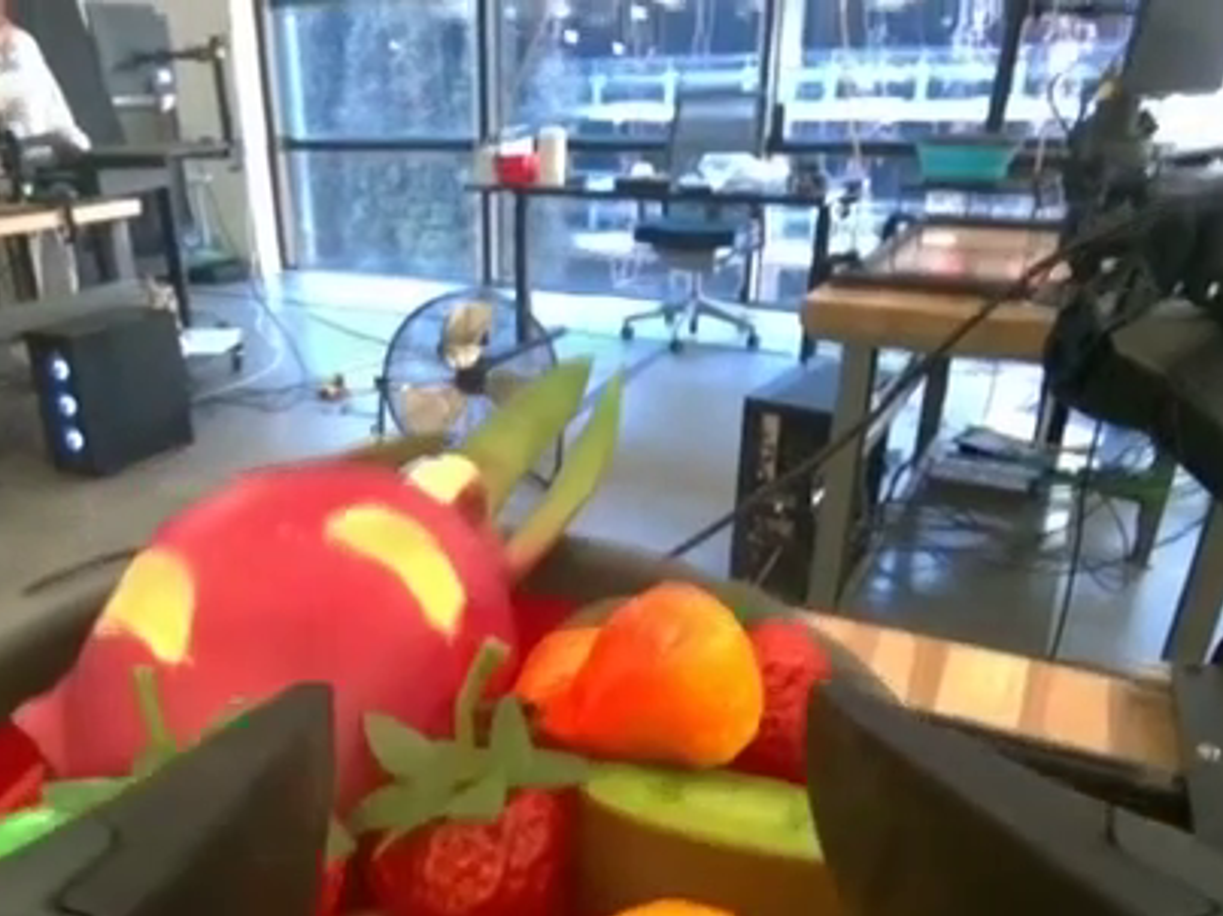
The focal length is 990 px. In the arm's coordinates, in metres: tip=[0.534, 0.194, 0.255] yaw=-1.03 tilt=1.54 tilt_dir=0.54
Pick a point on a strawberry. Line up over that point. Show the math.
Strawberry: pixel (456, 850)
Going straight down, the gripper lands at: (587, 909)
Offset right in the image ≈ -0.017 m
Offset up in the image ≈ 0.017 m
Image right, in the arm's axes = (cos(yaw), sin(yaw)) = (cos(-1.03), sin(-1.03)) = (0.515, -0.857)
Image up, in the arm's axes = (-sin(yaw), cos(yaw)) = (0.857, 0.515)
Move = offset right × image right + offset up × image up = -0.017 × (0.515, -0.857) + 0.017 × (0.857, 0.515) = (0.006, 0.023) m
Target = tip + move = (0.534, 0.194) + (0.006, 0.023) = (0.540, 0.217) m
Distance to move = √(0.006² + 0.023²) = 0.024 m
Lined up already (within 0.02 m)? 0.024 ≥ 0.02, so no
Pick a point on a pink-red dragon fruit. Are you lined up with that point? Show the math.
Pink-red dragon fruit: pixel (295, 611)
Going straight down, the gripper lands at: (587, 909)
Offset right in the image ≈ -0.044 m
Offset up in the image ≈ 0.052 m
Image right, in the arm's axes = (cos(yaw), sin(yaw)) = (cos(-1.03), sin(-1.03)) = (0.515, -0.857)
Image up, in the arm's axes = (-sin(yaw), cos(yaw)) = (0.857, 0.515)
Move = offset right × image right + offset up × image up = -0.044 × (0.515, -0.857) + 0.052 × (0.857, 0.515) = (0.022, 0.064) m
Target = tip + move = (0.534, 0.194) + (0.022, 0.064) = (0.556, 0.258) m
Distance to move = √(0.022² + 0.064²) = 0.068 m
Lined up (within 0.02 m)? 0.068 ≥ 0.02, so no
